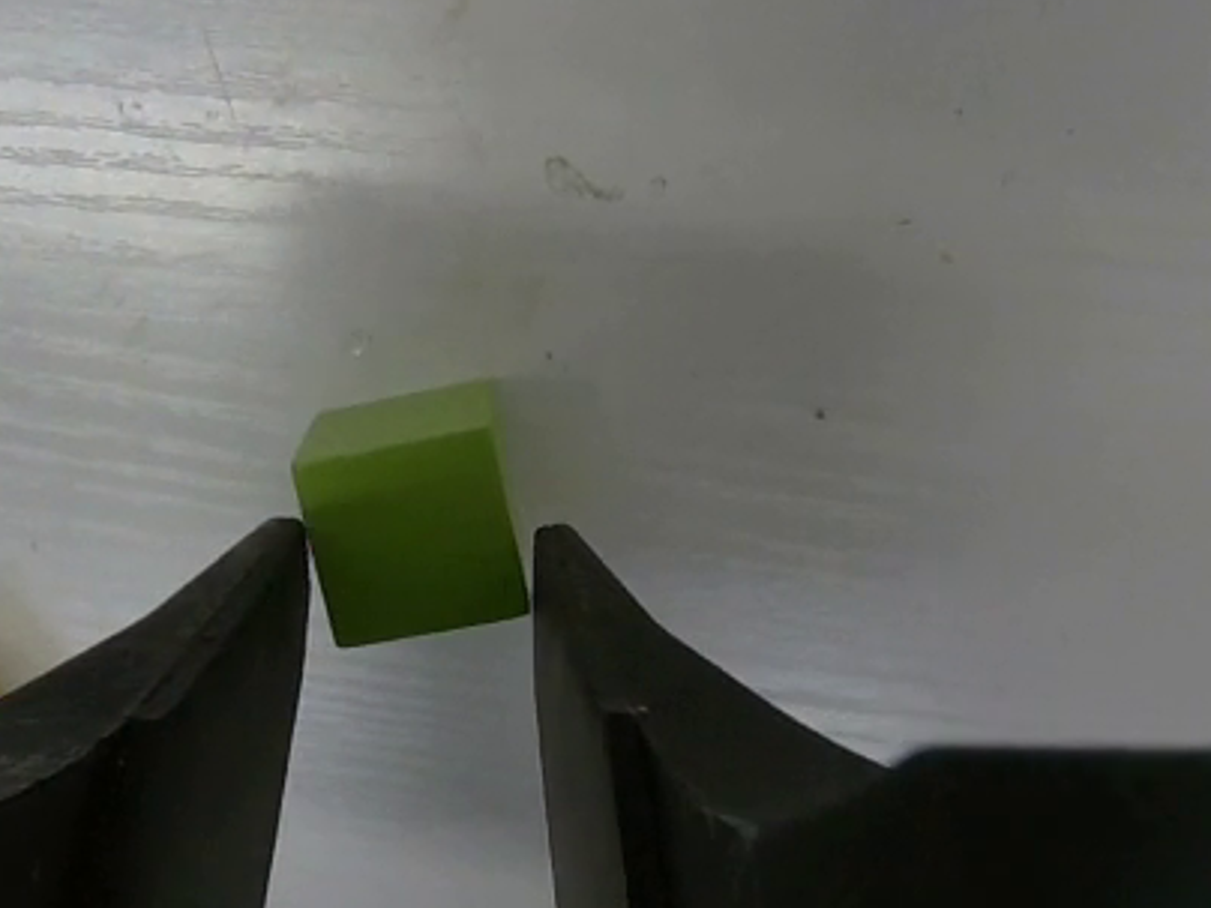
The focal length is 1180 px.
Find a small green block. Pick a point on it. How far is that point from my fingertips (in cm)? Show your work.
Where the fingertips would meet: pixel (414, 550), depth: about 14.9 cm
Small green block: pixel (412, 513), depth: about 14.2 cm
Forward = object depth - fingertip depth = 14.2 - 14.9 = -0.7 cm
Right of the fingertips: about 0.0 cm
Down from the fingertips: about -0.5 cm
Distance = sqrt(forward^2 + right^2 + down^2) = sqrt((-0.7)^2 + 0.0^2 + (-0.5)^2) = 0.9 cm
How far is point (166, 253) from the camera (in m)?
0.16
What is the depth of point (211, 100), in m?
0.15
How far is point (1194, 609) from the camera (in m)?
0.17
